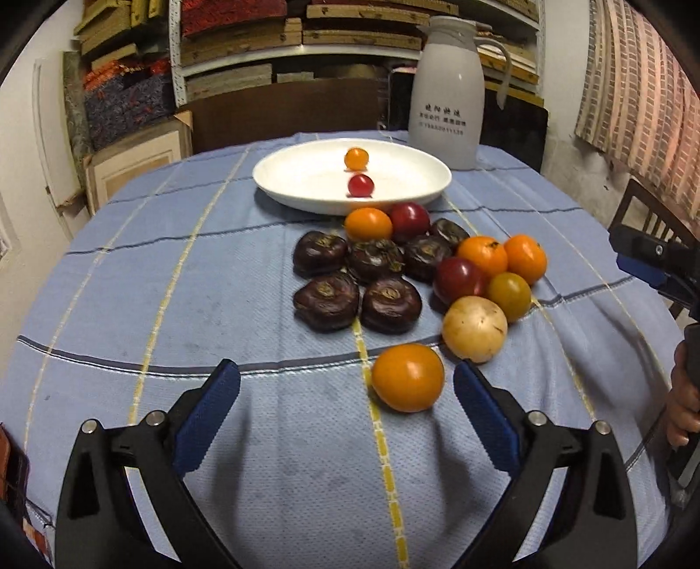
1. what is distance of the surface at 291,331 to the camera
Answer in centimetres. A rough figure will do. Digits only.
18
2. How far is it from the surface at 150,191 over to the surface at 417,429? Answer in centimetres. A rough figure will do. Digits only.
54
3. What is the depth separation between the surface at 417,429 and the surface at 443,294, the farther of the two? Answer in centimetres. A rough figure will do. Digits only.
5
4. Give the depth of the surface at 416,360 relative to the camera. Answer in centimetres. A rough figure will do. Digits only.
13
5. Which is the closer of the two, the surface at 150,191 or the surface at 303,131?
surface at 150,191
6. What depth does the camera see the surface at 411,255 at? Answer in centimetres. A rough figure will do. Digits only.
21
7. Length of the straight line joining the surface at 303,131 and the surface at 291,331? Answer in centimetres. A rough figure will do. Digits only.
111
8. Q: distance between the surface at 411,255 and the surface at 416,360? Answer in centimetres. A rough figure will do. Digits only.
10
